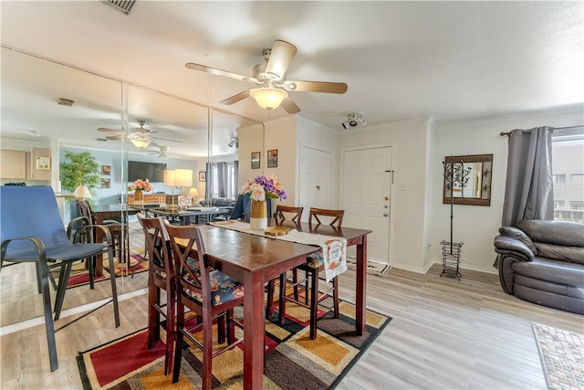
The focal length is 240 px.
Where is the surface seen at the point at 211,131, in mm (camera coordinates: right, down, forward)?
(-1175, -929, 3453)

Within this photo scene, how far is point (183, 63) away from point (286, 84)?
1037mm

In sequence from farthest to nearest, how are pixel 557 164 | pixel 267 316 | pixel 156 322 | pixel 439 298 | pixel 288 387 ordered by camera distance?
pixel 557 164 > pixel 439 298 > pixel 267 316 > pixel 156 322 > pixel 288 387

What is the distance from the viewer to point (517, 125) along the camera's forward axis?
3.44m

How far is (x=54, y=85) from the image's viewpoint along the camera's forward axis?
2.38 metres

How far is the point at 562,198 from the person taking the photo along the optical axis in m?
3.30

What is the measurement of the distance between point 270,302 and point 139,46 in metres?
2.44

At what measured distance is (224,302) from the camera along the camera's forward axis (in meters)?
1.38

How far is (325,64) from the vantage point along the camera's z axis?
2.10 m

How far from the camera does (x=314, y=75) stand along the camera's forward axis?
2289mm

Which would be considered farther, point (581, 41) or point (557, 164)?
point (557, 164)

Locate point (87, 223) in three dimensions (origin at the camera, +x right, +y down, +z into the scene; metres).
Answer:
(-2.28, 0.31, 2.64)

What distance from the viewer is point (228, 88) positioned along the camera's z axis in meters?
2.63

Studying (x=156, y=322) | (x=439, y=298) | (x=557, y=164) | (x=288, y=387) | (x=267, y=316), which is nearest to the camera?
(x=288, y=387)

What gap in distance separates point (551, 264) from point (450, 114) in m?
2.18

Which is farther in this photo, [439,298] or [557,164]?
[557,164]

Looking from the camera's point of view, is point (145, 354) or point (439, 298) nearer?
point (145, 354)

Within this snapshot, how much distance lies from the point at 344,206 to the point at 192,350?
3403 mm

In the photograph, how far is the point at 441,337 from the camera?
2.01 metres

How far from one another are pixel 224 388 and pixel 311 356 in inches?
24.8

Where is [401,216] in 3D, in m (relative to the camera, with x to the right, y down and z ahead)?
(1.79, 0.36, 3.86)

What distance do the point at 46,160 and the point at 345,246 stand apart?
286 cm

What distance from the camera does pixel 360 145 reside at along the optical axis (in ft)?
14.1
